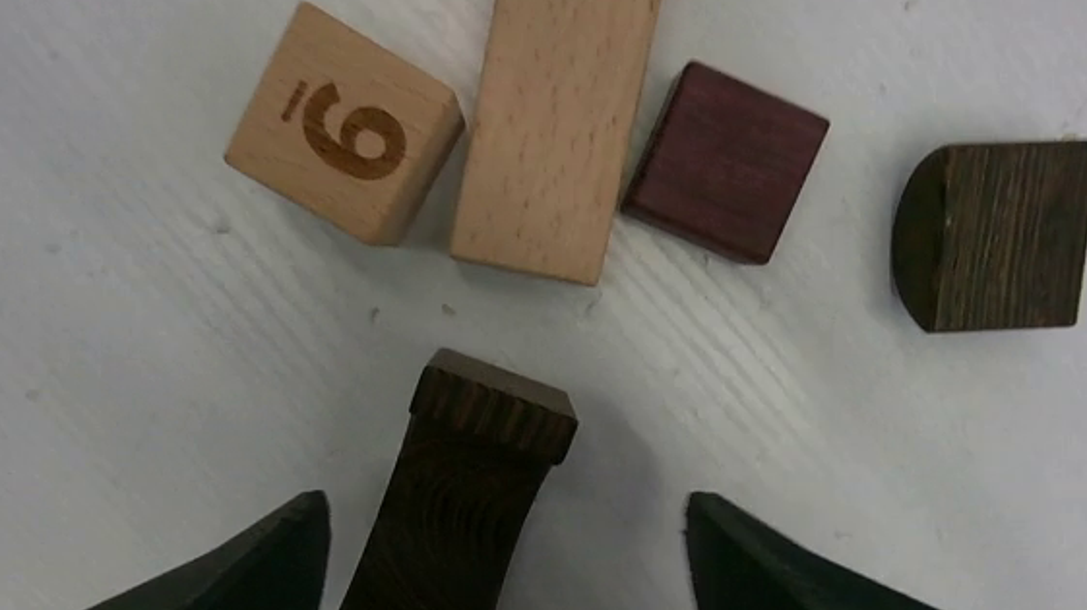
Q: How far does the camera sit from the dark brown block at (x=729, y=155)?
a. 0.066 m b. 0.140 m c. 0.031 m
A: b
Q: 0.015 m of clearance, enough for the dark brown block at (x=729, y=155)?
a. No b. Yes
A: a
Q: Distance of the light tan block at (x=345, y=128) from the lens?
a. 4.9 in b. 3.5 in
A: a
